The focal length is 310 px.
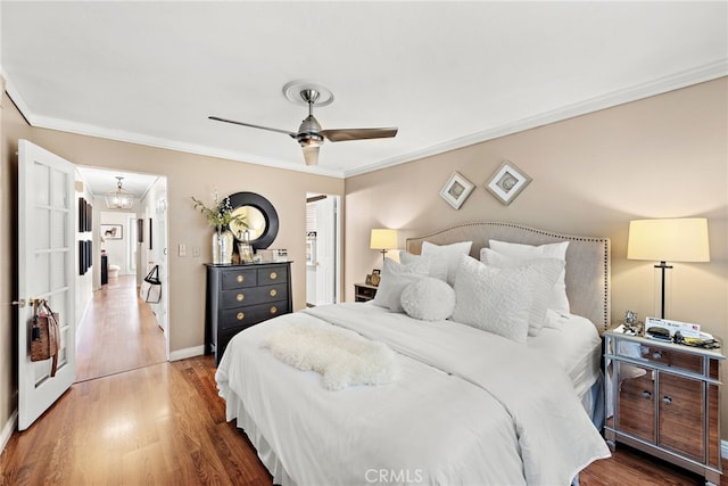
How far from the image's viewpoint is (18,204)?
7.02 feet

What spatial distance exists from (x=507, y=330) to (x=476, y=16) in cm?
174

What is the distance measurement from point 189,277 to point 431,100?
10.4ft

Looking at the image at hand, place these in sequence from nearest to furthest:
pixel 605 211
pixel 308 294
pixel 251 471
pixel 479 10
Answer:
pixel 479 10 → pixel 251 471 → pixel 605 211 → pixel 308 294

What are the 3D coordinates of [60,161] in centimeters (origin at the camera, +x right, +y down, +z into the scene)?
(-256, -69, 260)

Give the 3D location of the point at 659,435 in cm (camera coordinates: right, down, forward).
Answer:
(177, 115, 184)

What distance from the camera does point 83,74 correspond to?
79.8 inches

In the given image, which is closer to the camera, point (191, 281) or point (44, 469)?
point (44, 469)

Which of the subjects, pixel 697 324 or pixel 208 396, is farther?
pixel 208 396

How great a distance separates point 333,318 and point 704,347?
7.31 ft

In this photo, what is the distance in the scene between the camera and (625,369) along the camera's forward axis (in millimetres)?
1985

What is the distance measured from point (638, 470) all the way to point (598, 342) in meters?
0.75

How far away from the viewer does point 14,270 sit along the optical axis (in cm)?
229

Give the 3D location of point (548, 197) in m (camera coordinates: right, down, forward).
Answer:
(1.63, -0.40, 2.71)

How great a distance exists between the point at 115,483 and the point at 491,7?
10.4ft

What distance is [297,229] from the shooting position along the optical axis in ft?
14.6

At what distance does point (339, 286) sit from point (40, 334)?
340cm

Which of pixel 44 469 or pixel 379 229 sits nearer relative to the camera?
pixel 44 469

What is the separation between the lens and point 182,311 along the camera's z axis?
3514 mm

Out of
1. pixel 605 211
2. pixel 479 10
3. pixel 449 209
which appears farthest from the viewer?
pixel 449 209

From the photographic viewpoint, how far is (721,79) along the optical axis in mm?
1933

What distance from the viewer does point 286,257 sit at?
14.1 ft

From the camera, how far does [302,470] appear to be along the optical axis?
1281mm
